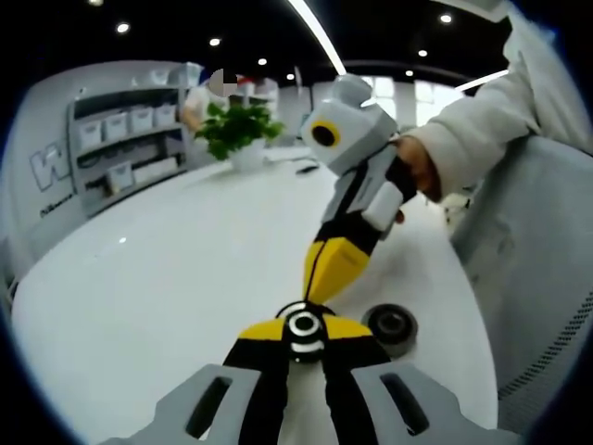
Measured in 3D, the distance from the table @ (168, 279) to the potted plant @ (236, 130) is 0.62 meters.
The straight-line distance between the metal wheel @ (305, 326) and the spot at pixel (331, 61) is 5.32 meters.
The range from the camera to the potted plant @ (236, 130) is 0.64 meters.
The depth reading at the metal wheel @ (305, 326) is 0.12 meters.
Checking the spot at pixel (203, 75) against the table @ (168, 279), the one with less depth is the table @ (168, 279).
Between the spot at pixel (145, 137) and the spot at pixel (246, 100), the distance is 1.89 meters.
